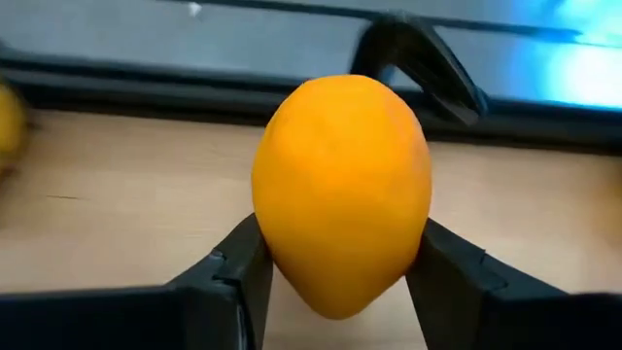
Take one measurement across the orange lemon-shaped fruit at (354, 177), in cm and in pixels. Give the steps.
True span: about 5.4 cm
Opposite edges: (269, 249), (419, 124)
Apparent span = sqrt((419 - 269)^2 + (249 - 124)^2) = 195 px
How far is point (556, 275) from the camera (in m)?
0.15
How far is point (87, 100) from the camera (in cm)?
16.5
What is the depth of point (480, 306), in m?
0.06
